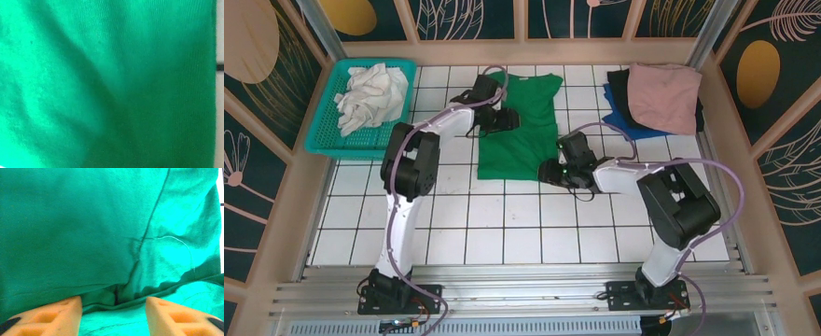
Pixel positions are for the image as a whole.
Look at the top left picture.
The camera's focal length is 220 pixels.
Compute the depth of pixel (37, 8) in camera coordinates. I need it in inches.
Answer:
Estimated at 4.5 in.
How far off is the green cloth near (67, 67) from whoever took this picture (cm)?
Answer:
Looks like 10.8 cm.
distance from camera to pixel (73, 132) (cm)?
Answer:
10.7 cm from the camera.
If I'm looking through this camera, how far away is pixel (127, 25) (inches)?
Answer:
Around 3.8 in.
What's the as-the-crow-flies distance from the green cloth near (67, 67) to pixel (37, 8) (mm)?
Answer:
Somewhere around 34 mm.
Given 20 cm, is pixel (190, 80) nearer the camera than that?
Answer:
yes
